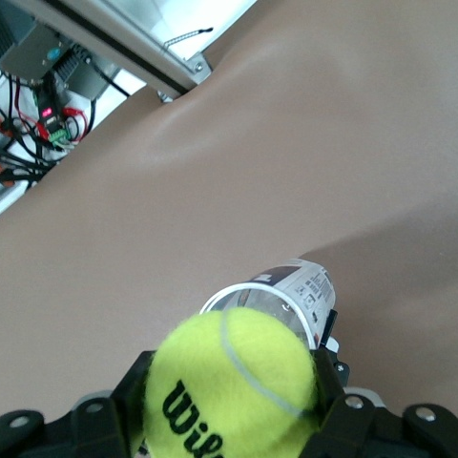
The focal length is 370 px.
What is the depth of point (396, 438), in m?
0.102
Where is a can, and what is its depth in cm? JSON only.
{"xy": [293, 291], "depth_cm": 24.7}
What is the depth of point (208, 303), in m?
0.247
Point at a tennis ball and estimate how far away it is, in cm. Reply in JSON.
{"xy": [230, 393], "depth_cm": 11.0}
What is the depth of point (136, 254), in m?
0.505
